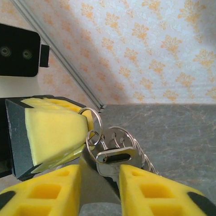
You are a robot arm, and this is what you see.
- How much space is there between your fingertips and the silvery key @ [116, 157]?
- about 1.2 cm
